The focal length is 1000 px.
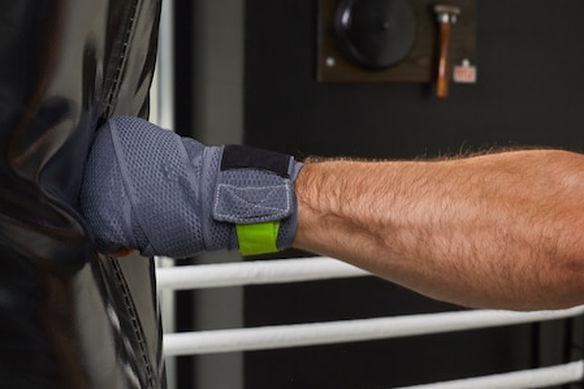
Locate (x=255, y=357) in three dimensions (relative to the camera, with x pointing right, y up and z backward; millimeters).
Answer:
(-81, -361, -2221)

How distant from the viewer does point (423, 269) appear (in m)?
0.92

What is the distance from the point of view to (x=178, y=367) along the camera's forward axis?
217cm

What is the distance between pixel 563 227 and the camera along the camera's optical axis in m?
0.87

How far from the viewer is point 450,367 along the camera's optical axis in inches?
95.4

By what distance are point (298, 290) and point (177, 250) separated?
4.56 feet

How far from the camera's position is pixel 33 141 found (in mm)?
774

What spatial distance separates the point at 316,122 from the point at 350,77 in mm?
126

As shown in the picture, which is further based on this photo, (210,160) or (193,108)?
(193,108)

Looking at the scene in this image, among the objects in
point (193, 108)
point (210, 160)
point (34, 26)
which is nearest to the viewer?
point (34, 26)

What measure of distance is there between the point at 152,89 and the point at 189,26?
0.49ft

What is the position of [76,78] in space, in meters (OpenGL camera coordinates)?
(-0.17, 0.09, -0.81)

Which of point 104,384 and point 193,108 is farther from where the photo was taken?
point 193,108

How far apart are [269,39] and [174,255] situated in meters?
1.31

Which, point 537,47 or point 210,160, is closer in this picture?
point 210,160

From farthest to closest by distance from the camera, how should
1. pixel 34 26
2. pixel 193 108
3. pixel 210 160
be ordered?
pixel 193 108 → pixel 210 160 → pixel 34 26

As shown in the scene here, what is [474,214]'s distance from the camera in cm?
89

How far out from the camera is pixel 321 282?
89.9 inches

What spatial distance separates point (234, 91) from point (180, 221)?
1280 millimetres

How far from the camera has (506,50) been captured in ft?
7.84

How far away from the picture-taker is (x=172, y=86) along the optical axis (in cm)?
208

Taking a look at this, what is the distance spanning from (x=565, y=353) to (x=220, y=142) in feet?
3.54

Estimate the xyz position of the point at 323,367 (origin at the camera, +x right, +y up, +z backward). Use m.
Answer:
(0.07, -0.40, -2.29)
